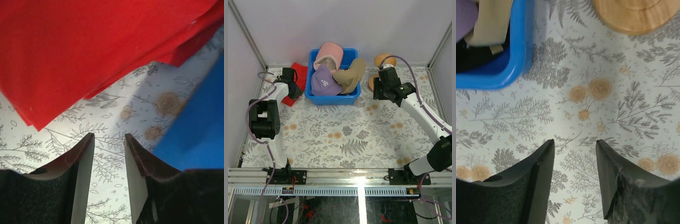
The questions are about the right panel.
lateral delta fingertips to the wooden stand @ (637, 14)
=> right by 3.8 inches
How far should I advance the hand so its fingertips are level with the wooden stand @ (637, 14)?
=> 9.3 inches
